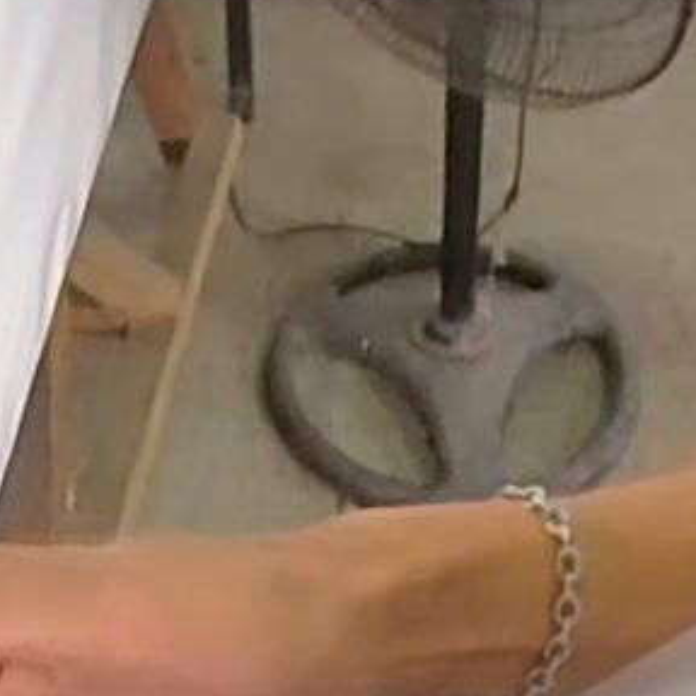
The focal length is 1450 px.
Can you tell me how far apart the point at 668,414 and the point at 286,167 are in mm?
534

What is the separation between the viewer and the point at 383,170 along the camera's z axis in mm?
1614

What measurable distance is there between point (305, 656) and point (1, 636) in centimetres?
5.9

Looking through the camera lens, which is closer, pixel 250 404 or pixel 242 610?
pixel 242 610

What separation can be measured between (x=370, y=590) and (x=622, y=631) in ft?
0.29

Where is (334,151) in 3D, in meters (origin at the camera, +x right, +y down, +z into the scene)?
(-0.015, -0.226, 1.652)

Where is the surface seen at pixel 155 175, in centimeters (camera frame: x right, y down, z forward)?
(-22.0, -19.8, 165.9)

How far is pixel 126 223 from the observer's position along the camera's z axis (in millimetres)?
1704

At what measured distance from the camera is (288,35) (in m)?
1.71

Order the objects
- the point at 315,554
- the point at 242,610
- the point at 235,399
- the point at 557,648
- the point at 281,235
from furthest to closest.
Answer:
the point at 281,235
the point at 235,399
the point at 557,648
the point at 315,554
the point at 242,610

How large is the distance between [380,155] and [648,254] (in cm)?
31.6

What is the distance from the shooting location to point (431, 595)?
0.980 feet

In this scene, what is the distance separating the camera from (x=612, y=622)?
0.34 metres

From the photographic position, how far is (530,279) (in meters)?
1.50

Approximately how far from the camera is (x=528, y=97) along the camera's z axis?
1088 mm

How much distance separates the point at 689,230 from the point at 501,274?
0.815ft

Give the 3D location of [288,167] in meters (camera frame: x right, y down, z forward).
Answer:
(-0.069, -0.210, 1.685)

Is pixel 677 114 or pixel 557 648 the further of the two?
pixel 677 114

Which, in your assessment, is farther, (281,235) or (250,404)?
(281,235)

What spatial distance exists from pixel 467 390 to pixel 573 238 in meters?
0.23

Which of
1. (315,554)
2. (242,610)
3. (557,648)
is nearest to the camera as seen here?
(242,610)

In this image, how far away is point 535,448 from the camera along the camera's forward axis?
1400 mm

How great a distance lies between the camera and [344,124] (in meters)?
1.64
